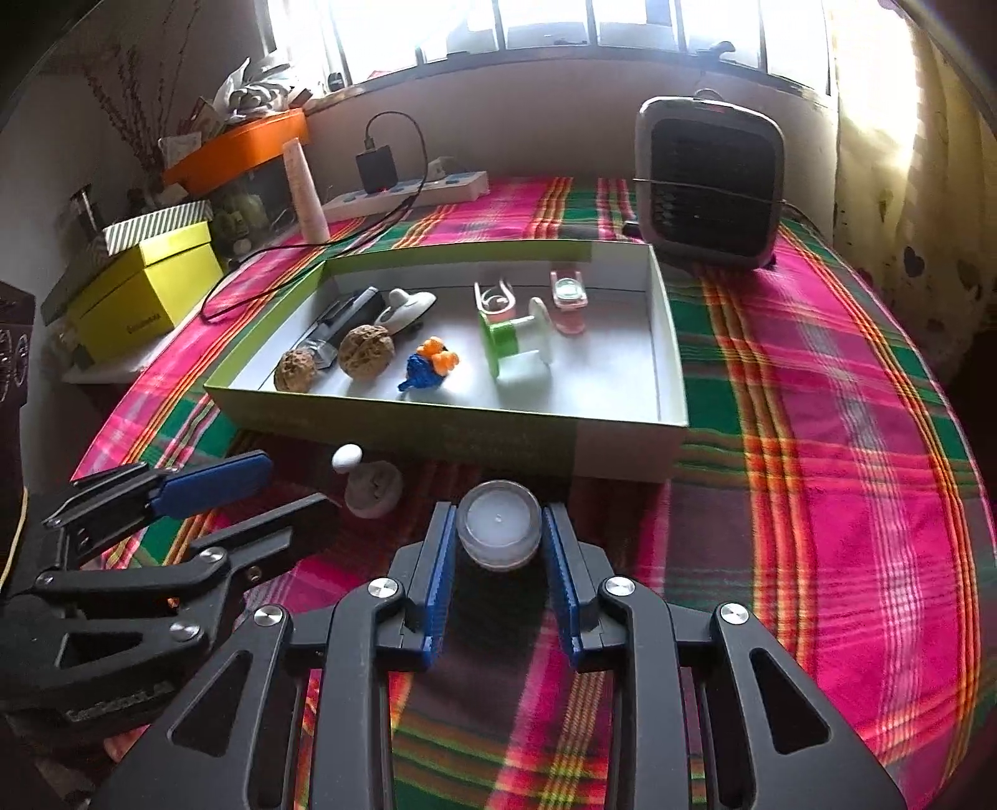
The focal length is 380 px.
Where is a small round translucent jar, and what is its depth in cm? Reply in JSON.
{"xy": [498, 533], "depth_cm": 11.3}
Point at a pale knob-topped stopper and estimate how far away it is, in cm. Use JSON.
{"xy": [367, 483], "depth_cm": 14.0}
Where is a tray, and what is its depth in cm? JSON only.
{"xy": [436, 430], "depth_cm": 14.5}
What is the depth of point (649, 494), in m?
0.138
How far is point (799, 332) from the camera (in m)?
0.190
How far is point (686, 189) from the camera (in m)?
0.215
